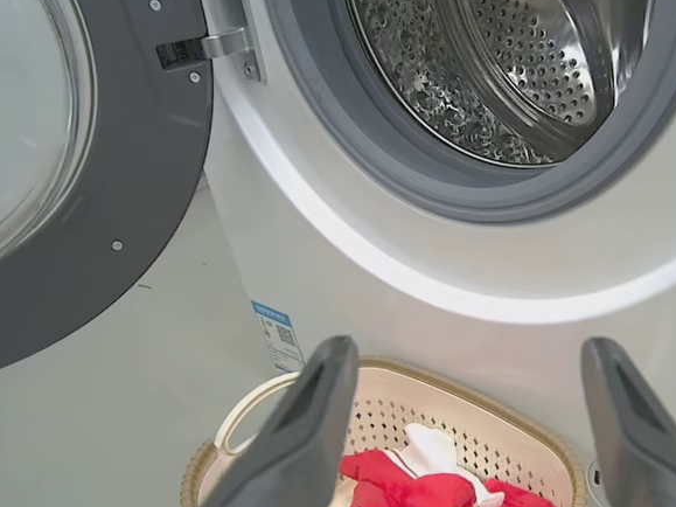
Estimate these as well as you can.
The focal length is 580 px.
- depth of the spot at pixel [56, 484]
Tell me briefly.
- It's roughly 67.0 cm from the lens.
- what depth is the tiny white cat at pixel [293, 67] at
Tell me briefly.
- No tiny white cat in view, so I can't say.
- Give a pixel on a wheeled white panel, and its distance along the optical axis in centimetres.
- The camera can't see the wheeled white panel from here.
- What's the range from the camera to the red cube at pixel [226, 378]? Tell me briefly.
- There isn't a red cube in this view.
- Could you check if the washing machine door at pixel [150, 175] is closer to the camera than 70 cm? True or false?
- True
